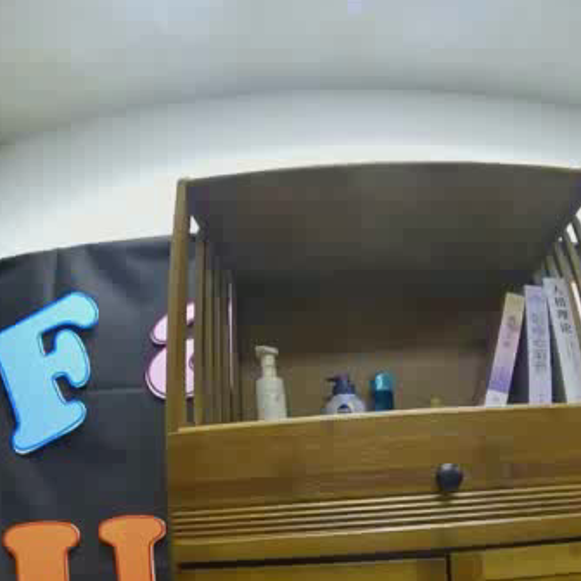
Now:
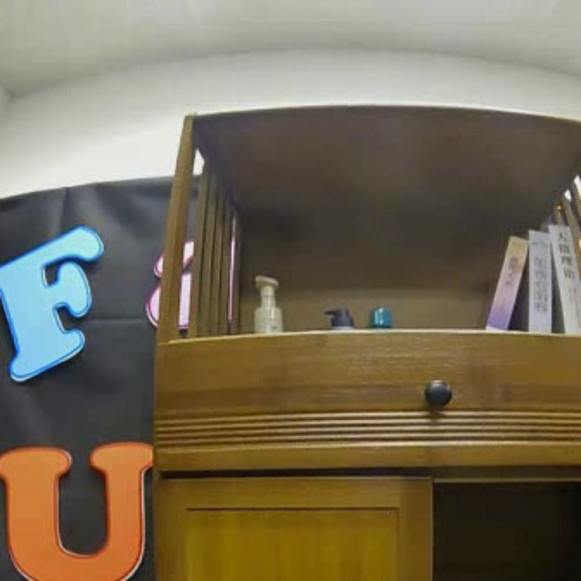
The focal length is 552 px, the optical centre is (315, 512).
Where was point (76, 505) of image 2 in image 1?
[87, 578]
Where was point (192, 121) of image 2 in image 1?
[185, 186]
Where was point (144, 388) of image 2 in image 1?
[150, 462]
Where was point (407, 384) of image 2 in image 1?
[418, 468]
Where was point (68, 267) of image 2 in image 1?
[64, 334]
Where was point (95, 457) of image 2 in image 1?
[103, 530]
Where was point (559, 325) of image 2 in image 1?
[559, 384]
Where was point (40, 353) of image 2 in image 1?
[42, 425]
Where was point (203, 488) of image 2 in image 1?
[223, 578]
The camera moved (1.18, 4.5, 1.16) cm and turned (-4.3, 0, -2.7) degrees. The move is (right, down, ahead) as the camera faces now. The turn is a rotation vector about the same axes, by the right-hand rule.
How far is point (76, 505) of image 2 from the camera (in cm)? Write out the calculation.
Match in image 1: (87, 578)
Lens distortion: too large to triangulate
Depth ≈ 79.4 cm
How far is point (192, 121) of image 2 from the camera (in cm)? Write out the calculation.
Match in image 1: (185, 186)
Lens distortion: too large to triangulate
Depth ≈ 49.2 cm
